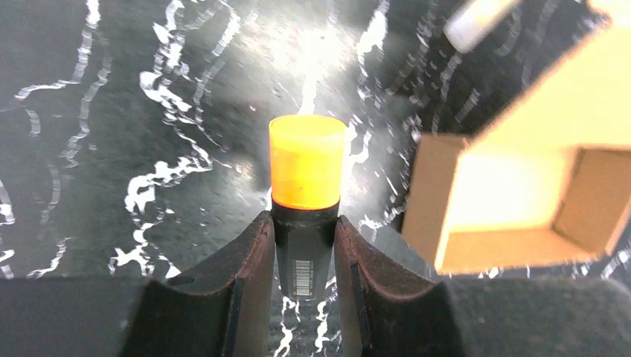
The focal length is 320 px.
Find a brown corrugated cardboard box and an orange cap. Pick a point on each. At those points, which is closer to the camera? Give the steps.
Brown corrugated cardboard box: pixel (520, 201), depth ~ 30.5 cm
Orange cap: pixel (305, 135), depth ~ 11.3 cm
Compare the depths: 11.3 < 30.5
Closer to the camera: orange cap
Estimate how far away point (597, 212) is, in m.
0.289
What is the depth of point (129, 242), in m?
0.228
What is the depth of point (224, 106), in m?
0.212
